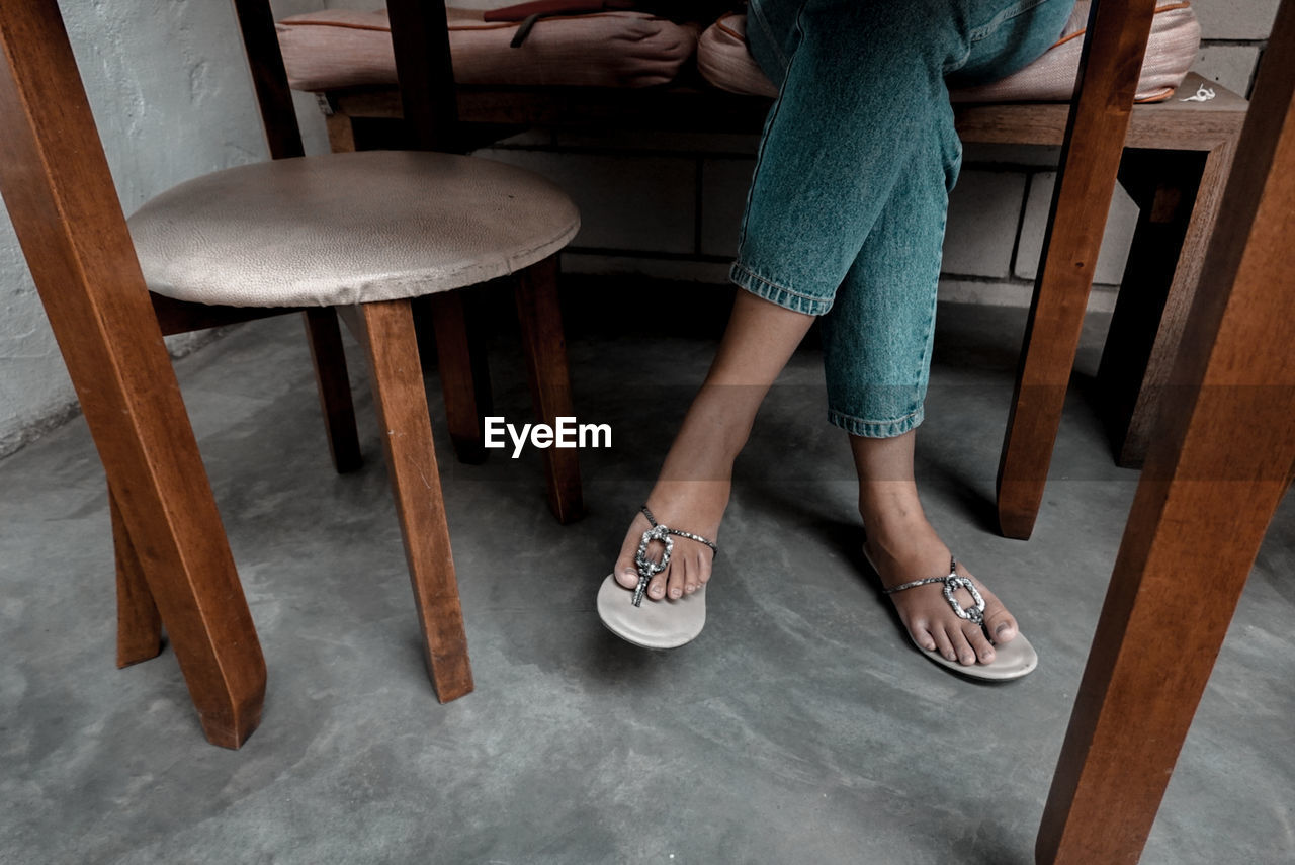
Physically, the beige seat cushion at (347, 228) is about 321 mm in length.
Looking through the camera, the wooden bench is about 1163 mm away.
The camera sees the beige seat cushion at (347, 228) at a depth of 767 mm.
